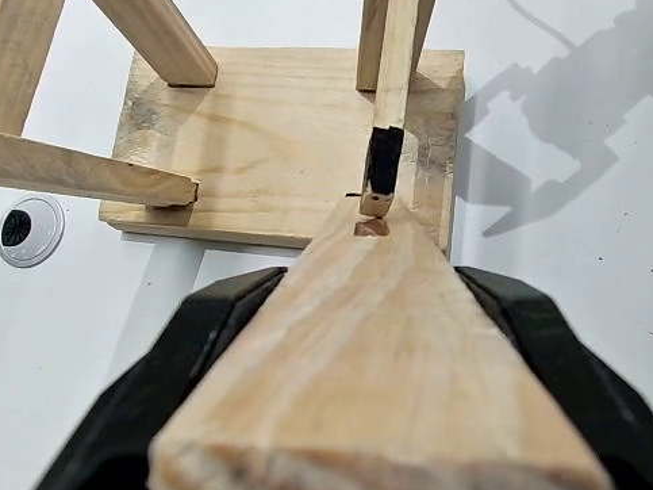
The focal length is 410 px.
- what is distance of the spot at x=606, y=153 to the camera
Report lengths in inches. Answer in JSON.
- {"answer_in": 9.8}
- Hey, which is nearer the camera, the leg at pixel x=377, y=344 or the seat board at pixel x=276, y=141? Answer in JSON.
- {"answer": "leg"}
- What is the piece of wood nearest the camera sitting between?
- It is between the two black jaws of a gripper.
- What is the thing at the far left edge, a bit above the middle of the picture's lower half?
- A round, whitish disc with a black patch
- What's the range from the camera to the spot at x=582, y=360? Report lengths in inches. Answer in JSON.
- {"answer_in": 2.2}
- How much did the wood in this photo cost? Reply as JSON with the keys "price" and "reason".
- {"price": null, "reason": "The photo doesn't show what the wood cost, so I can't tell."}
